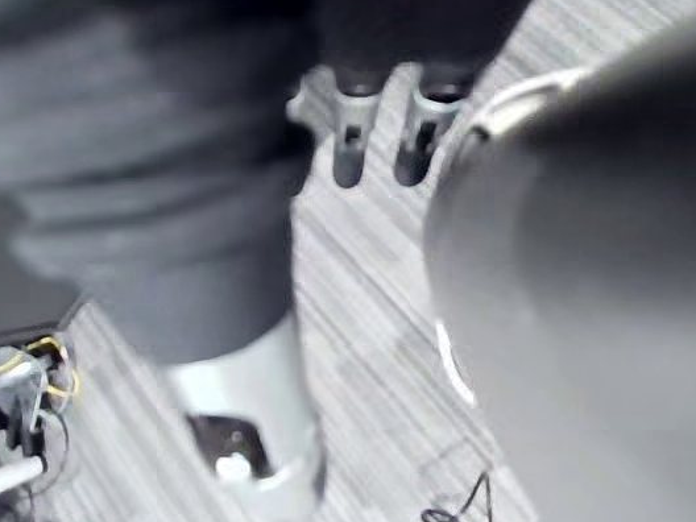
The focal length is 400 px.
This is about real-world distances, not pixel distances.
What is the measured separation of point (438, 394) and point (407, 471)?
0.452 feet

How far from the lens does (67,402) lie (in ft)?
3.09

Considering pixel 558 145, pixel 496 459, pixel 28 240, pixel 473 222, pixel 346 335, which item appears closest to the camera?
pixel 28 240

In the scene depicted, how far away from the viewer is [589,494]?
7.4 cm

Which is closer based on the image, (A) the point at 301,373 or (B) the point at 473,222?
(A) the point at 301,373

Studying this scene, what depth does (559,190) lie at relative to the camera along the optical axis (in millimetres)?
71

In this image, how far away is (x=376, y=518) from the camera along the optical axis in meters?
0.69

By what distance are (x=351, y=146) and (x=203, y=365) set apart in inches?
4.53

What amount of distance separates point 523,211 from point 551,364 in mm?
28

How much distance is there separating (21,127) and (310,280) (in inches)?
27.88

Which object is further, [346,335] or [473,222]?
[346,335]

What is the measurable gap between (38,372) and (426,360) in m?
0.90

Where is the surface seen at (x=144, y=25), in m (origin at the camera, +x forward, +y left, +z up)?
(0.034, 0.018, 0.021)

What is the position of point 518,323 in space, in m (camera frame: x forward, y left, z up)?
(0.081, -0.033, -0.012)

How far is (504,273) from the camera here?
0.09 meters

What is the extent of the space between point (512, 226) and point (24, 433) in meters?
1.26

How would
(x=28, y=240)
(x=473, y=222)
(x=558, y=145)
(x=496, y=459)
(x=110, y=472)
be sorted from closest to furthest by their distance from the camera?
(x=28, y=240) < (x=558, y=145) < (x=473, y=222) < (x=496, y=459) < (x=110, y=472)

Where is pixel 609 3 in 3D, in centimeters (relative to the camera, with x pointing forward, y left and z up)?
(60.0, -37.3, 36.9)

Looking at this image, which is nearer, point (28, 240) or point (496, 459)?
point (28, 240)

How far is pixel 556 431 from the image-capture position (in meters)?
0.08

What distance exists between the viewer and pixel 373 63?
0.283 feet

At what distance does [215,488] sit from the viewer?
0.80m

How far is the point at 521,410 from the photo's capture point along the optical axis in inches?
3.40
